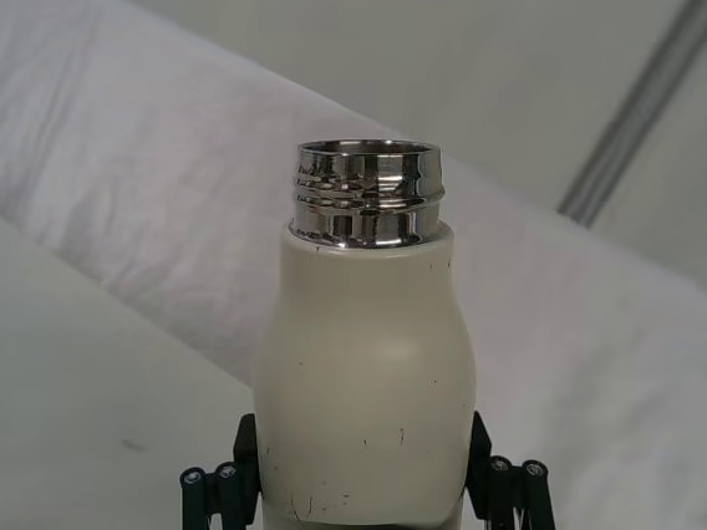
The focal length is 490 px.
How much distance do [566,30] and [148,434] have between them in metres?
0.717

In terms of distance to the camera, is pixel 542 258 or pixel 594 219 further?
pixel 594 219

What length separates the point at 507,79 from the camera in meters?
0.711

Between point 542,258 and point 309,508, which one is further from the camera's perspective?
point 542,258

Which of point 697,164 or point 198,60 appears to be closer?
point 198,60

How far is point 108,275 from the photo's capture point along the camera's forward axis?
0.640 m

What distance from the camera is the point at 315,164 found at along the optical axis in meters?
0.125

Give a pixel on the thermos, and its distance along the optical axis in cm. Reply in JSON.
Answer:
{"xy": [365, 373], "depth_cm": 12.7}

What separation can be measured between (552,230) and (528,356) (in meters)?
0.130

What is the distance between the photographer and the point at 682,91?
64.9 cm

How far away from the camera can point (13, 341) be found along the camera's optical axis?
0.415m

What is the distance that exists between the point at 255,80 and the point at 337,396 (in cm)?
51.0

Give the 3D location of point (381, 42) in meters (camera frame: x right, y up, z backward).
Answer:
(0.043, 0.345, -0.761)

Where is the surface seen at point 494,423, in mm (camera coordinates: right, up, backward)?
(150, -169, -521)

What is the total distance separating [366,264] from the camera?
0.123m

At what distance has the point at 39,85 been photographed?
638mm

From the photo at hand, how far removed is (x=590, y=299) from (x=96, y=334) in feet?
1.613

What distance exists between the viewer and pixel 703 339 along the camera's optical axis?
466mm
